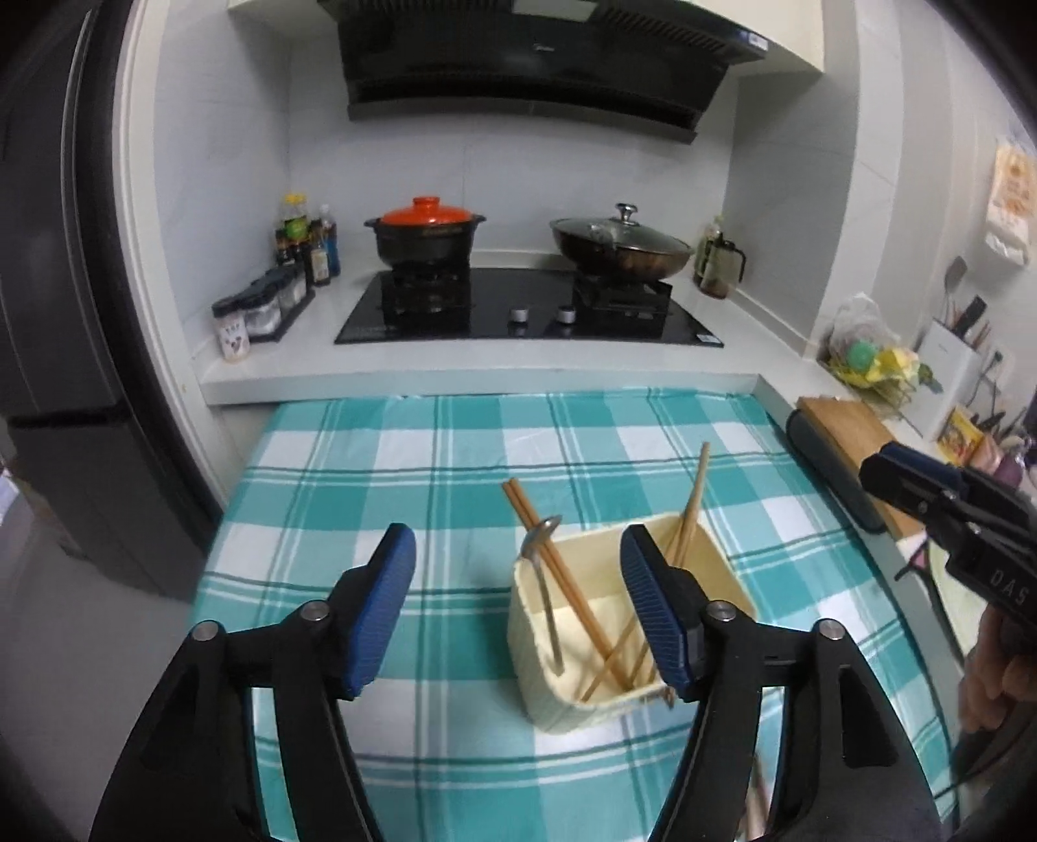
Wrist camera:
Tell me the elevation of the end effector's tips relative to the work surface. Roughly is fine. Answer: Around 25 cm.
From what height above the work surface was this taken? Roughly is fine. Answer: Around 35 cm.
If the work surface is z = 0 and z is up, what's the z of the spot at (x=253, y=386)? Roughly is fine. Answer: Around 4 cm.
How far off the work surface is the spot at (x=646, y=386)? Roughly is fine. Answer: Around 2 cm.
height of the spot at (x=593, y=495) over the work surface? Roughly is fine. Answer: Around 0 cm.
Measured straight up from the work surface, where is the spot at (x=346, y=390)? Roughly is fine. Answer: Around 2 cm.
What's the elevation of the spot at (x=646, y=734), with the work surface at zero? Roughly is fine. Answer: Around 0 cm.
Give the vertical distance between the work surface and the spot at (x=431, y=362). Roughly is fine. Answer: Around 5 cm.
